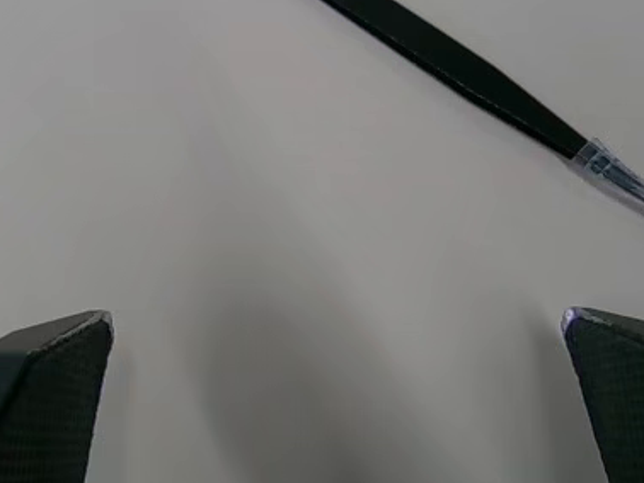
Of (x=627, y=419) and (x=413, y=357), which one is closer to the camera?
(x=627, y=419)

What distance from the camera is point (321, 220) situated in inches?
4.68

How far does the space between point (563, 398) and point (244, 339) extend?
51 mm

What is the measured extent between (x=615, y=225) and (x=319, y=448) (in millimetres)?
62

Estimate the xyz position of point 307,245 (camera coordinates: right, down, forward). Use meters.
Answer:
(-0.003, 0.001, 0.117)

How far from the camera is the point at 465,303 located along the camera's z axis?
113mm

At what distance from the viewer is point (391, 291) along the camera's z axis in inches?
4.52

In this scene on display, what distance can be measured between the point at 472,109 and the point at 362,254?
0.04 meters

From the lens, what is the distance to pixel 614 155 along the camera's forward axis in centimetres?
12.0

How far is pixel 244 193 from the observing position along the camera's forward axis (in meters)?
0.12

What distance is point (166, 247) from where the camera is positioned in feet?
0.39

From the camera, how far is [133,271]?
4.64 inches

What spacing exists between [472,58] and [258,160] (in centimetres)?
4.5

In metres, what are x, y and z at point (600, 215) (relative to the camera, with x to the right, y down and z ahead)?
(0.047, -0.004, 0.118)

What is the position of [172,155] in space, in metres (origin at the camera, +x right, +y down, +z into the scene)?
(-0.029, -0.016, 0.129)

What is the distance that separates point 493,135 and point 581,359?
0.147 feet

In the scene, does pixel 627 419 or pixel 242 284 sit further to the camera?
pixel 242 284

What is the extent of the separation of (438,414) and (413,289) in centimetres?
2.1

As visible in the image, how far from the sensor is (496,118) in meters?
0.13

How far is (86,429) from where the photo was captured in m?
0.09

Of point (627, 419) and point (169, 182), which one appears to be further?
point (169, 182)
